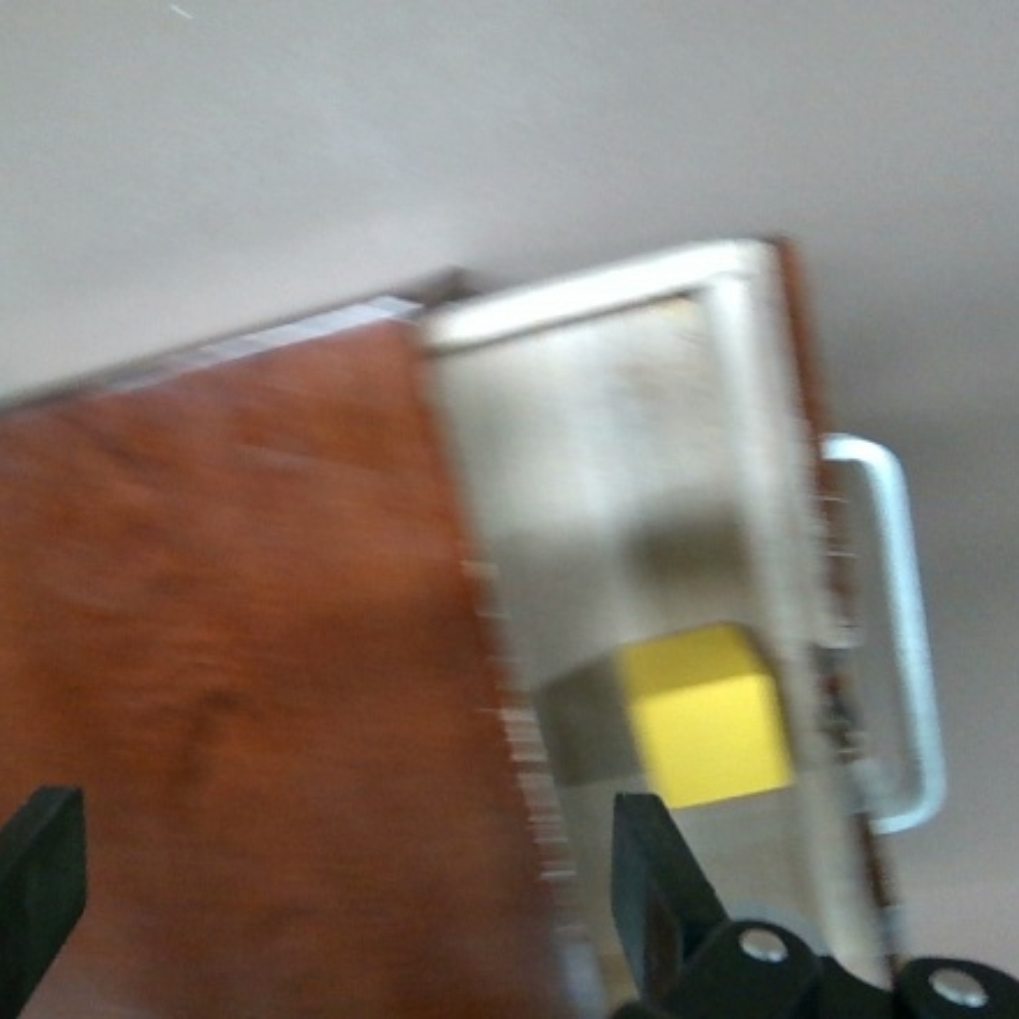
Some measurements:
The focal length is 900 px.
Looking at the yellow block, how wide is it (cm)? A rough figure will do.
6

